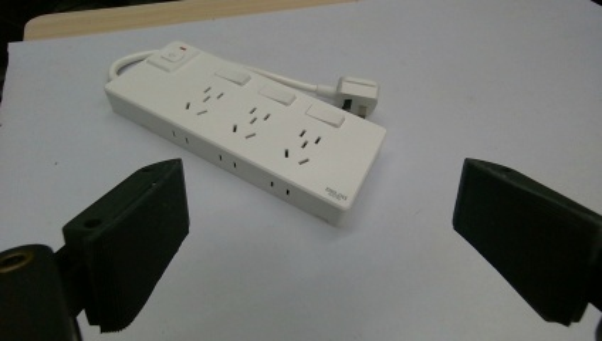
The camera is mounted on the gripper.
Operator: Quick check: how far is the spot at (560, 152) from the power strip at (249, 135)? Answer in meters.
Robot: ~0.279 m
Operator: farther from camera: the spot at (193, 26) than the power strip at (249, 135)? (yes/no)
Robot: Yes.
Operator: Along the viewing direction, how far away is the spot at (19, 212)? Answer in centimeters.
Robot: Maybe 19.9 cm.
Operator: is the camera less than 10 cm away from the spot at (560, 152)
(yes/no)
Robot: No.
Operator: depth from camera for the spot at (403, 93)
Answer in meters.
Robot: Depth: 0.309 m.
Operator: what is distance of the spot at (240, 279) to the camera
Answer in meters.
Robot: The spot at (240, 279) sits about 0.187 m away.
